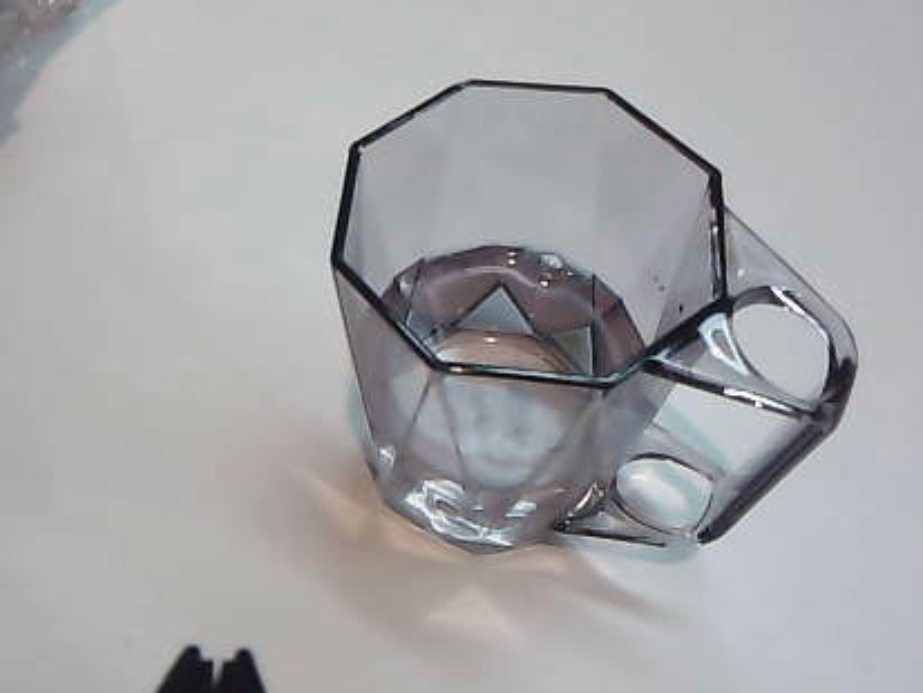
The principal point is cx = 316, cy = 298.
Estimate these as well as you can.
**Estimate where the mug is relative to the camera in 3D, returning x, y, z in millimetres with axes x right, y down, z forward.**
(76, 16, 282)

